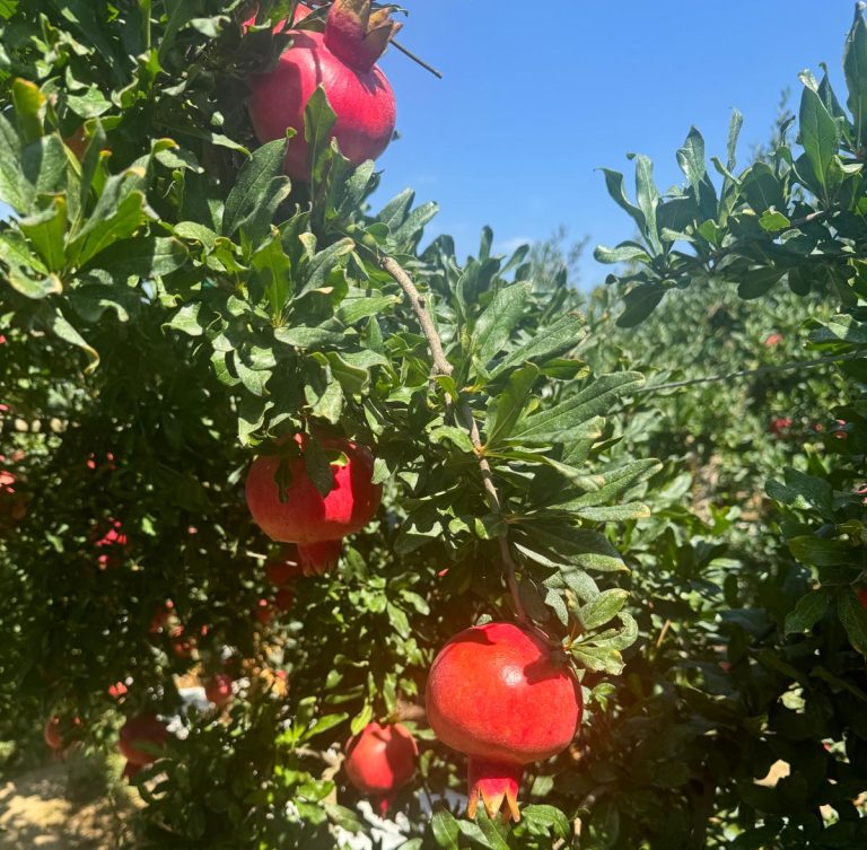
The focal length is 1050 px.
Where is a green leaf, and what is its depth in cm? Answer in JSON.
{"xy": [577, 409], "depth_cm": 59.7}
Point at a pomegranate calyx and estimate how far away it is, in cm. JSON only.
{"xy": [493, 788], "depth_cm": 60.6}
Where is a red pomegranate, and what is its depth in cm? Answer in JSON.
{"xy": [500, 707], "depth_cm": 57.9}
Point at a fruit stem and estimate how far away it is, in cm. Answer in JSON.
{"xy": [467, 420], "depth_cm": 63.2}
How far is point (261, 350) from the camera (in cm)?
58.9
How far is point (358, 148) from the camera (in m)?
0.702
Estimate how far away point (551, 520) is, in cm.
62.4
